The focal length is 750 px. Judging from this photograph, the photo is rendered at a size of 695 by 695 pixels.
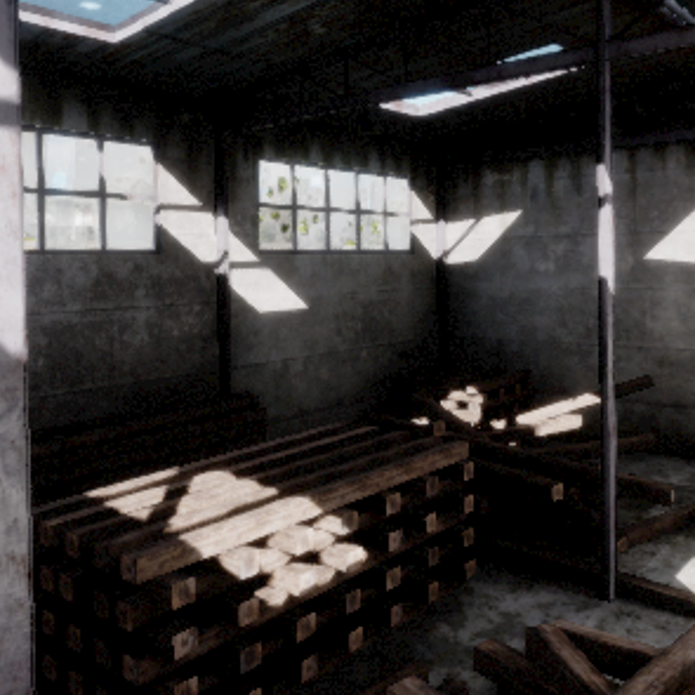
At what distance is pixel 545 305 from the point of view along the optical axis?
749 inches

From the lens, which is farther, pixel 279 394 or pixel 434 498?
pixel 279 394

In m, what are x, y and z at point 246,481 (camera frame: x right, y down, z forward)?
(-1.17, 1.54, 9.16)

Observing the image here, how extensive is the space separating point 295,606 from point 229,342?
7525 mm

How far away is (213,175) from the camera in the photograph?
14859 mm

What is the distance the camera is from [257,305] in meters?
16.0

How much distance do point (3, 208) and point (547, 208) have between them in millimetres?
16557

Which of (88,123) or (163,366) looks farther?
(163,366)

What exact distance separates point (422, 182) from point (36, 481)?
41.8ft

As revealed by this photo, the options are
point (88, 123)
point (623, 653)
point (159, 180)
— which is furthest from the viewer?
point (159, 180)

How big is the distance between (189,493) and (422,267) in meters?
12.8

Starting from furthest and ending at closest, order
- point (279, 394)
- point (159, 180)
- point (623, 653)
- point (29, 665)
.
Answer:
1. point (279, 394)
2. point (159, 180)
3. point (623, 653)
4. point (29, 665)

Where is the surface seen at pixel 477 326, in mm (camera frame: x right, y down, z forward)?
(3565, -647, 20426)

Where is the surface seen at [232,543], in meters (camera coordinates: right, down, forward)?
(-1.11, 1.88, 7.68)

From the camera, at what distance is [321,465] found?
10056 millimetres

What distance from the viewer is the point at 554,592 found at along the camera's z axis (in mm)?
10649

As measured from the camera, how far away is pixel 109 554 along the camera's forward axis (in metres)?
7.21

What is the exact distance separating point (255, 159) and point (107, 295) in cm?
445

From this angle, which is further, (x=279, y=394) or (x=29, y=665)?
(x=279, y=394)

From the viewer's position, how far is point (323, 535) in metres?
8.79

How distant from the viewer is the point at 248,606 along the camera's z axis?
759 cm

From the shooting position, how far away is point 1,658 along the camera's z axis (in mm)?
4088

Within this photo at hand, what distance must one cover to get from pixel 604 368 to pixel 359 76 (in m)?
7.57
